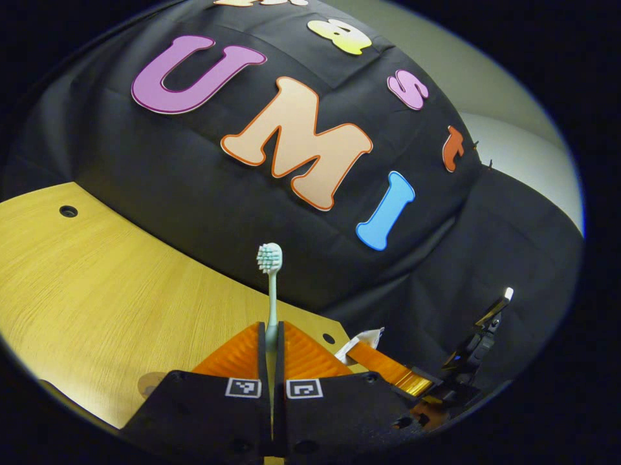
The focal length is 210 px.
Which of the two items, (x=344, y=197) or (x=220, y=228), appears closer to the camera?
(x=220, y=228)

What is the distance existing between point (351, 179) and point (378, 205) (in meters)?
0.13

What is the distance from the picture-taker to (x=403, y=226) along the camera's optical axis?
2.237 feet

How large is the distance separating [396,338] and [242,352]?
803 millimetres

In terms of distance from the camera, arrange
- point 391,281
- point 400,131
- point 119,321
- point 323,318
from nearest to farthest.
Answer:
point 119,321
point 400,131
point 323,318
point 391,281

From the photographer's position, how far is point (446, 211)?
2.424 ft

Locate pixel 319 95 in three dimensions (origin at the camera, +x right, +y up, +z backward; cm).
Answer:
(4.3, 41.1, -43.5)

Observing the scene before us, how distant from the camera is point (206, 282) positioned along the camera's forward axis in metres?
0.46

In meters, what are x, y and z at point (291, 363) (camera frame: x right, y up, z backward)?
(-0.007, -0.077, -0.087)

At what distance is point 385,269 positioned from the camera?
2.405 feet

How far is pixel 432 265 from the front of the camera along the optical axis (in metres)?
0.74

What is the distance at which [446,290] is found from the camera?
2.105ft

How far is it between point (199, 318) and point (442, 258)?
0.86 meters

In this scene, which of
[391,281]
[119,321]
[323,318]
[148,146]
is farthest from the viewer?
[391,281]

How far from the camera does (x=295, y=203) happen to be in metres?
0.53

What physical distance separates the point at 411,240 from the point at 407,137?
416mm

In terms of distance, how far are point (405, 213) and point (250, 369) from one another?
0.70 m

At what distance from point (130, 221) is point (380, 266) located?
0.83 m

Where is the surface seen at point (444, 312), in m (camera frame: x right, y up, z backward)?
(0.513, -0.321, -0.597)

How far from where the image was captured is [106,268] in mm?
245

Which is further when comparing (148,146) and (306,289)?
(306,289)

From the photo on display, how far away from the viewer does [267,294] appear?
24.18 inches

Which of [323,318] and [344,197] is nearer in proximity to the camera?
[344,197]
